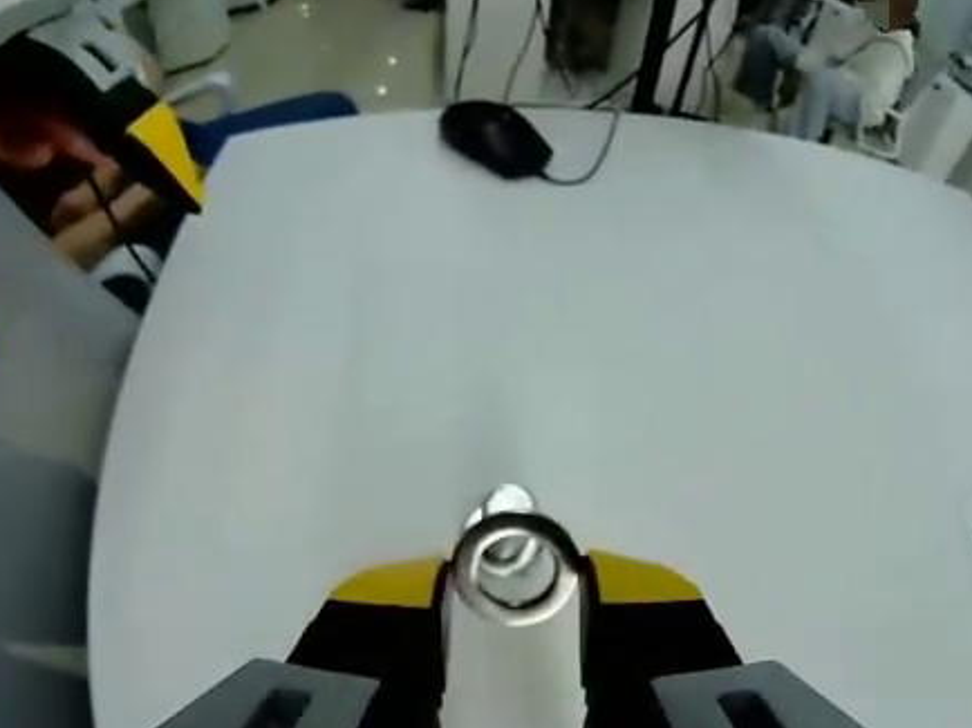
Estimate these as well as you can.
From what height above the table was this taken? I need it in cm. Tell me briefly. The lens's height over the table is 22.4 centimetres.
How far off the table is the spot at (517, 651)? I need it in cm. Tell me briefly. Relative to the table, the height of the spot at (517, 651) is 0.0 centimetres.
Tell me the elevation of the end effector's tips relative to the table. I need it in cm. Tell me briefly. The tool tip's height over the table is 8.5 centimetres.
